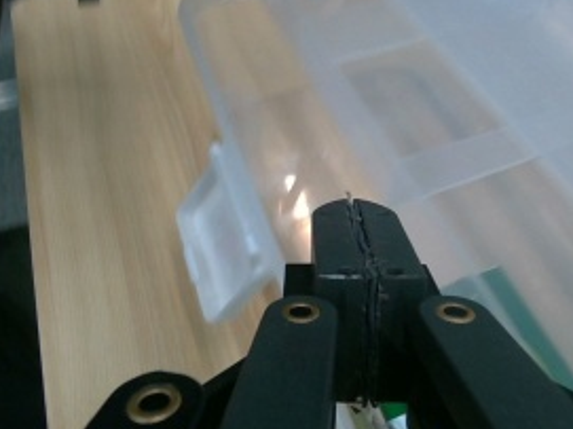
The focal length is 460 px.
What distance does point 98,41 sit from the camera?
0.410 m

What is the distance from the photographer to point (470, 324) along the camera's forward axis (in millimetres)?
68

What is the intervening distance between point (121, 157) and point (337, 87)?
175 millimetres

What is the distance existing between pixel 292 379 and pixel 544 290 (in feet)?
0.865

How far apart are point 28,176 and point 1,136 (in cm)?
100.3

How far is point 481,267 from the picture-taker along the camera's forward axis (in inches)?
11.01

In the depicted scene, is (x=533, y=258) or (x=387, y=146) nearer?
(x=533, y=258)

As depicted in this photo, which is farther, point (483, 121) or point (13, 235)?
point (13, 235)

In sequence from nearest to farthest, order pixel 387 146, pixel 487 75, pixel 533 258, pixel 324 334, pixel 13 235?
pixel 324 334, pixel 533 258, pixel 387 146, pixel 487 75, pixel 13 235

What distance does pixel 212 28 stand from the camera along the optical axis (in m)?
0.421

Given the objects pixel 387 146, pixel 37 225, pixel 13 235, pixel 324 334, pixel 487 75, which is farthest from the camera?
pixel 13 235

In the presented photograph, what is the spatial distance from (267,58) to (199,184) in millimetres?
204

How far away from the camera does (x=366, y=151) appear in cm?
33.4

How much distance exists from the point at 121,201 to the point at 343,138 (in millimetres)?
163

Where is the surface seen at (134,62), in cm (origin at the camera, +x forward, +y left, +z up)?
(39.4, 12.8, 12.9)

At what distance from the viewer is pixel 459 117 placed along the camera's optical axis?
1.150 feet

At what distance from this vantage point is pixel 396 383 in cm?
8.3

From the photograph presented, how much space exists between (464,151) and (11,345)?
33.7cm

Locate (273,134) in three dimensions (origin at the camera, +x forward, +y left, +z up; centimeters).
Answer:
(34.6, 0.9, 6.0)

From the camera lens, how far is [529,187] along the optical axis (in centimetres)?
31.2

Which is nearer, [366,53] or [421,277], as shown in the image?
[421,277]

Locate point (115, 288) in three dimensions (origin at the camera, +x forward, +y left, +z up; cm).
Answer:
(28.1, 10.2, -4.4)

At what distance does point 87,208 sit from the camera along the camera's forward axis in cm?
31.3
